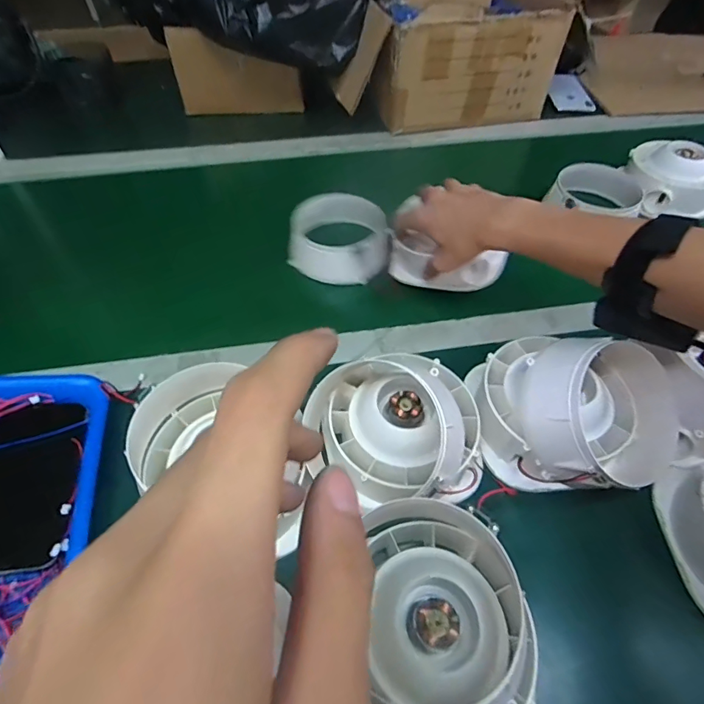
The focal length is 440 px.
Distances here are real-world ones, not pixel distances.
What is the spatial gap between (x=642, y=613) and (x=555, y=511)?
93mm

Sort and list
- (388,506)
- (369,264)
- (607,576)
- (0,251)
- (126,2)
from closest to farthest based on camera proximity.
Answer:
1. (388,506)
2. (607,576)
3. (369,264)
4. (126,2)
5. (0,251)

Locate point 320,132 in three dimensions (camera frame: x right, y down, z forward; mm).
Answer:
(-58, -415, 822)

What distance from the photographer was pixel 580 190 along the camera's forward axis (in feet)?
2.20

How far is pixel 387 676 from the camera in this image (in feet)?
0.92

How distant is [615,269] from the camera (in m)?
0.31

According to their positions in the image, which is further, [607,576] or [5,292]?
[5,292]

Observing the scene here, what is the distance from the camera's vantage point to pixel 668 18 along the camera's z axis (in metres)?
1.32

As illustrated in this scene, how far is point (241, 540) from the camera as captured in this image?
0.284 ft

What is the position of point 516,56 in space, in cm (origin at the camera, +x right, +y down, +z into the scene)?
(26.5, -47.5, 70.1)

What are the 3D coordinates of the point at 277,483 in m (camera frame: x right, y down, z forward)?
(-0.016, 0.029, 0.098)

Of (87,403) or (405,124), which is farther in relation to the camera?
(405,124)

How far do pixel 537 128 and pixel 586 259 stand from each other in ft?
2.00

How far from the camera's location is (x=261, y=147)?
0.76 meters

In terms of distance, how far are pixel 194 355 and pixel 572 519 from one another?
0.40m

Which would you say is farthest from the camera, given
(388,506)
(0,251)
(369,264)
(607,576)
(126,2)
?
(0,251)

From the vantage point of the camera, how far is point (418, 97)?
28.09 inches

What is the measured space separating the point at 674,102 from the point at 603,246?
3.113 ft

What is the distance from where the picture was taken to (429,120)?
74.8 centimetres

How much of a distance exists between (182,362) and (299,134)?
1.833 feet

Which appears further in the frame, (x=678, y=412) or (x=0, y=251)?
(x=0, y=251)

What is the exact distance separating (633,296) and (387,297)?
321mm

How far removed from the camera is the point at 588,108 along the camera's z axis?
32.39 inches
